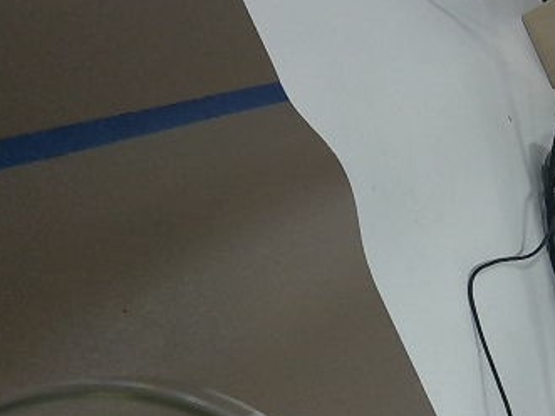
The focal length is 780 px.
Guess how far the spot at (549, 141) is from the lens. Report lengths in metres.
approx. 0.813 metres

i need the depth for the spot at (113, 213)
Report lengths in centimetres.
approx. 26.9 centimetres

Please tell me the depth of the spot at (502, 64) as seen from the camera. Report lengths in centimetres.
approx. 79.6 centimetres

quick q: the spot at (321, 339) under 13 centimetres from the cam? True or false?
false

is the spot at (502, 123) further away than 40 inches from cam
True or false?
false

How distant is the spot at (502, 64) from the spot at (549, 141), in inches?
approx. 3.8 inches

